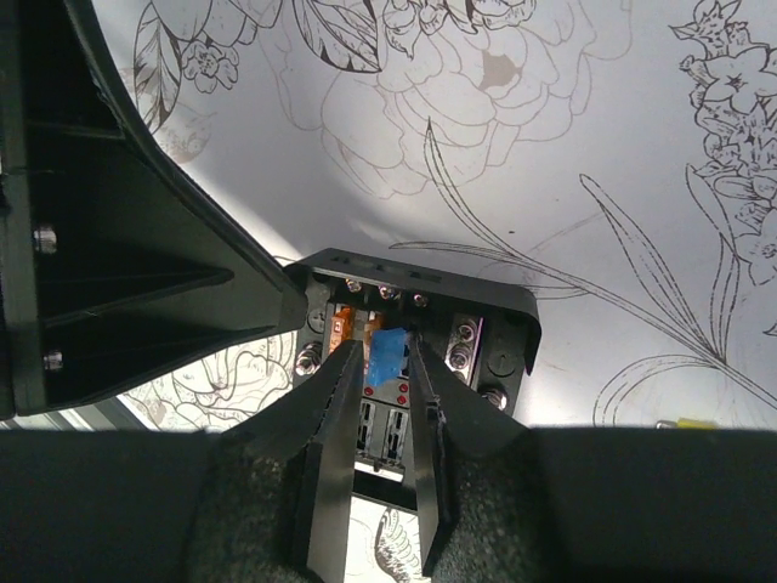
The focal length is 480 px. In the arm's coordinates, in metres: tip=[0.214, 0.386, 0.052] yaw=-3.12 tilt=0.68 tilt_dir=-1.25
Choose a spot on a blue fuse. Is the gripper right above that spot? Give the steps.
Blue fuse: pixel (386, 346)
Where the gripper would land: (382, 341)
Error right in the image ≈ 0.002 m
Error up in the image ≈ -0.002 m
Image right, in the arm's axes = (cos(yaw), sin(yaw)) = (cos(-3.12), sin(-3.12)) = (-1.000, -0.022)
Image up, in the arm's axes = (-sin(yaw), cos(yaw)) = (0.022, -1.000)
Move = error right × image right + error up × image up = 0.002 × (-1.000, -0.022) + (-0.002) × (0.022, -1.000) = (-0.002, 0.002) m
Goal = tip + move = (0.214, 0.386) + (-0.002, 0.002) = (0.212, 0.388) m
Length of the move = √((-0.002)² + 0.002²) = 0.003 m
Lined up (within 0.02 m)? 0.003 < 0.02, so yes
